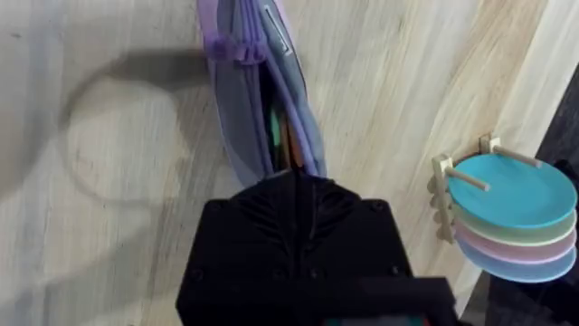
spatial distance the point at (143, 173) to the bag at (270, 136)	15.1cm.
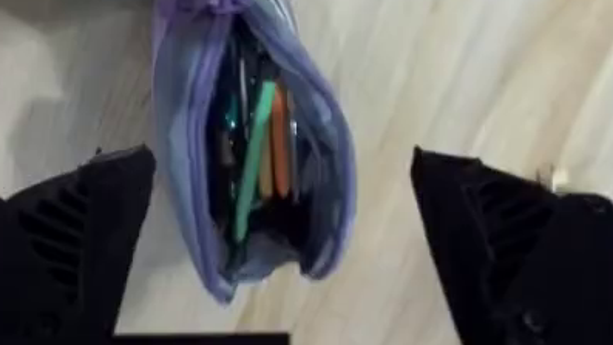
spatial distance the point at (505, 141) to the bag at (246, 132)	22.8cm.
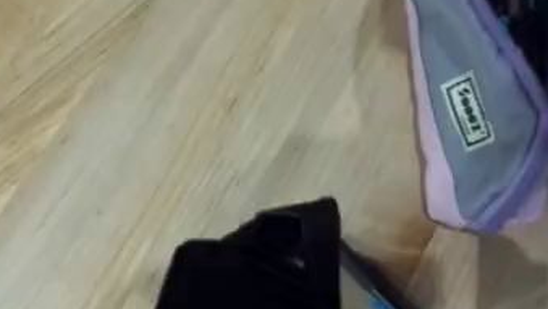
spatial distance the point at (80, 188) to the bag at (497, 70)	24.7cm.
